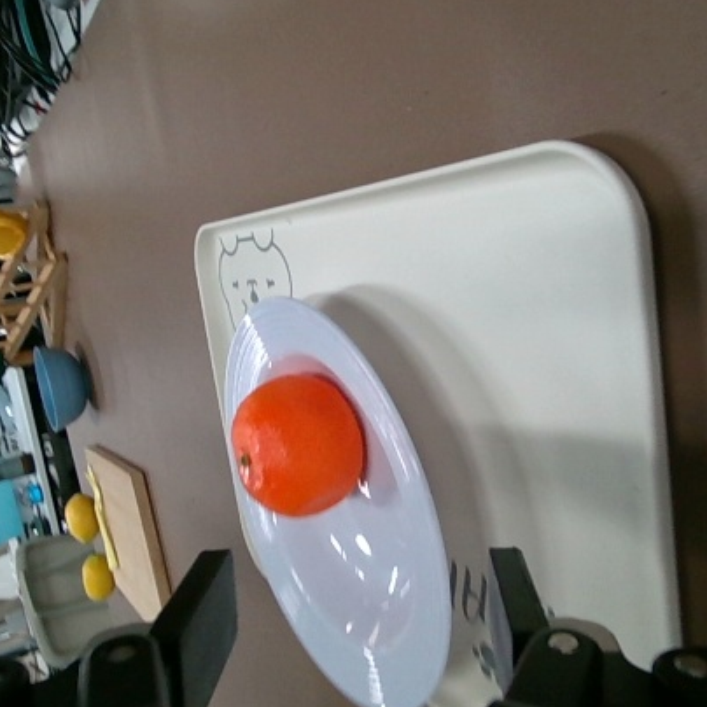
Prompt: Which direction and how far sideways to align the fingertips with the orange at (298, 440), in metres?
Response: 0.038 metres left

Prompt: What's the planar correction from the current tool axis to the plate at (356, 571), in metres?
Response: 0.015 metres left and 0.105 metres down

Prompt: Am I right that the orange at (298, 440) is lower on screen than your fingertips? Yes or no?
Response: No

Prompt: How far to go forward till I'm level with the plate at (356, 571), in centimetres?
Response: 21.2 centimetres

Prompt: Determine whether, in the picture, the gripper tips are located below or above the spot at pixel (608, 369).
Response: Below

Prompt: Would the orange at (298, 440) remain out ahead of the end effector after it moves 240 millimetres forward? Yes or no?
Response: No

